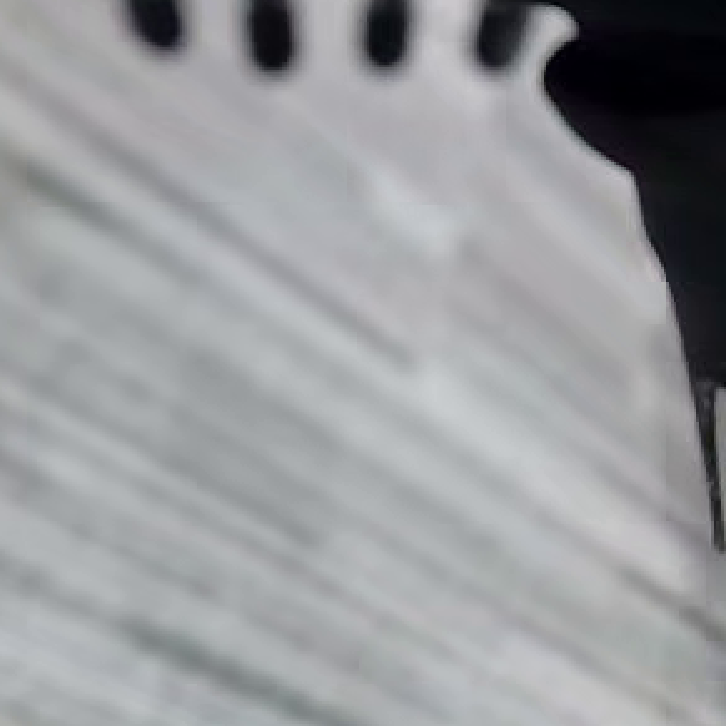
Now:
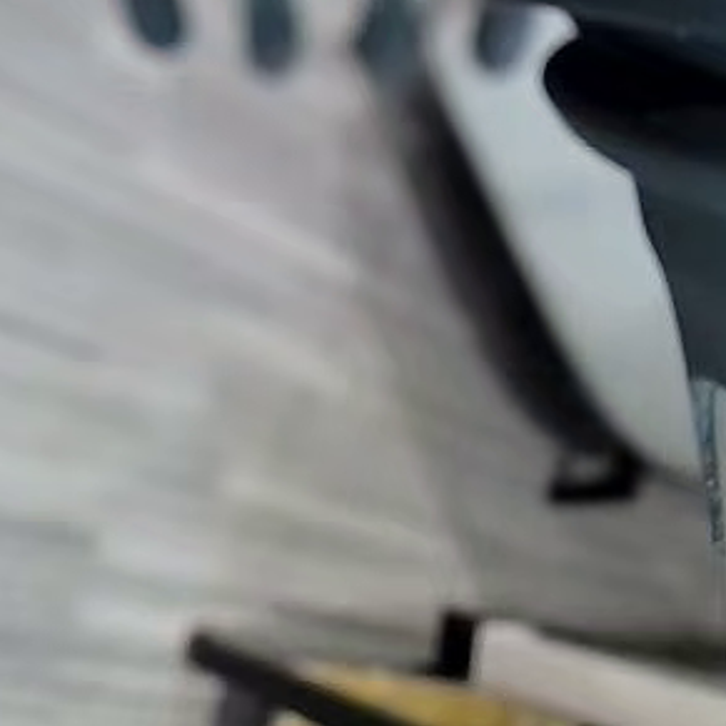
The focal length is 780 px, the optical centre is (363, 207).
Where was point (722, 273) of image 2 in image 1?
on the gripper
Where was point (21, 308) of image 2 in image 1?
[268, 723]
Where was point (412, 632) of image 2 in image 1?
out of view
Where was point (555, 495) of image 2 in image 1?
out of view
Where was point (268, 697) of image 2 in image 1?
out of view
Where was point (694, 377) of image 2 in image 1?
on the gripper
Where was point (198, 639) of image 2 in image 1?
out of view
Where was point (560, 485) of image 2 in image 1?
out of view
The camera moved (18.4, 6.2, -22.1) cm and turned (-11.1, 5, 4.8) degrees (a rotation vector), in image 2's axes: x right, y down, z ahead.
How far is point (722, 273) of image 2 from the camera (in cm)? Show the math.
In image 1: it moves with the camera, so can't triangulate
Estimated depth ≈ 9.0 cm
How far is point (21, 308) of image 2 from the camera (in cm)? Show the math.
In image 1: (268, 723)
Lens distortion: small
With the camera's turn undone = (268, 723) rotated by (11.1, -5, -4.8) degrees = (245, 541)
Disparity in y = 541 − 308 = 233 px
Pixels from centre = 541 − 207 = 334 px
Depth = (focal length × move down − pixels from centre × move ahead) ÷ disparity = (780 × 6.2 − 334 × (-22.1)) ÷ 233 = (4836 − (-7381.4)) ÷ 233 = 12217.4 ÷ 233 = 52.4 cm
